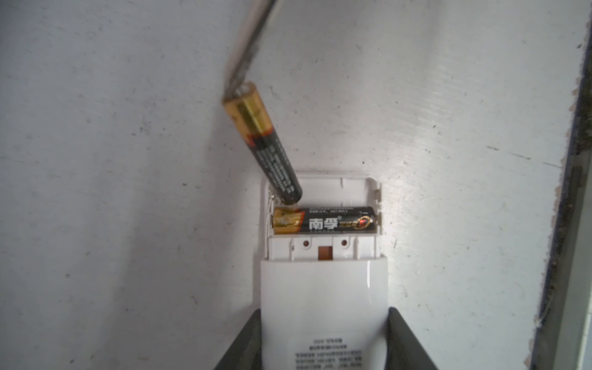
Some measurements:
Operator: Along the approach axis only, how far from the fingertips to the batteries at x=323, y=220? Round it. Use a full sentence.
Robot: Along the tool axis, the batteries at x=323, y=220 sits beyond the tool tip by 0.01m.
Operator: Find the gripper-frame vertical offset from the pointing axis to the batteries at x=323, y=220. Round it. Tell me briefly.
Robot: The gripper should go 0.04m up.
